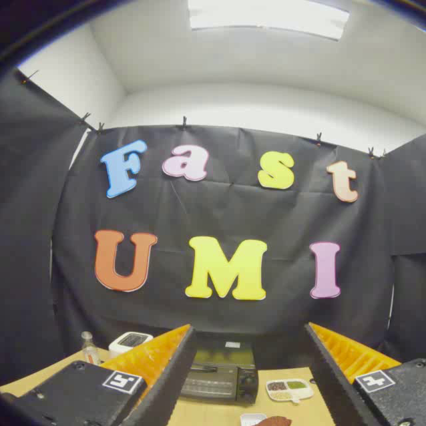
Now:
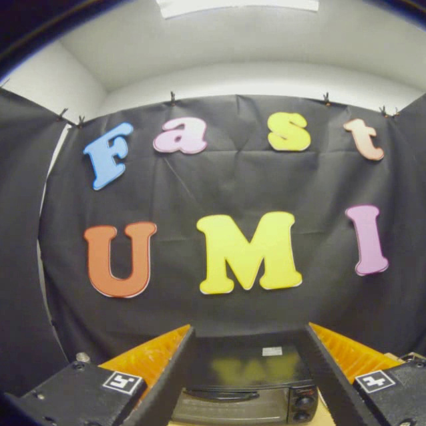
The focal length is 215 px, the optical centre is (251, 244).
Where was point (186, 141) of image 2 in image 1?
[190, 168]
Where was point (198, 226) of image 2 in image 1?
[190, 243]
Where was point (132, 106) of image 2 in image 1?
[148, 123]
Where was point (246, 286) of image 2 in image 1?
[221, 294]
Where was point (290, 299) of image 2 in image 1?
[254, 309]
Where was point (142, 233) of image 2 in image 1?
[145, 242]
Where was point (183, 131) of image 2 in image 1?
[189, 158]
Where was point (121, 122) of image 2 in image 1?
[137, 138]
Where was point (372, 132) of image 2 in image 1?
[352, 175]
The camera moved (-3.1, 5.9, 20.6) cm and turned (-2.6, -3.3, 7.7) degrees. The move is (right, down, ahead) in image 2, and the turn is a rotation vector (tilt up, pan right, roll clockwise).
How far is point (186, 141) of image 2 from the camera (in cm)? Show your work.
In image 1: (190, 168)
Lens distortion: too large to triangulate
Depth by eye: about 78.1 cm
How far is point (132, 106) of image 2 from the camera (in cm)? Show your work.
In image 1: (148, 123)
Lens distortion: too large to triangulate
Depth by eye: about 80.2 cm
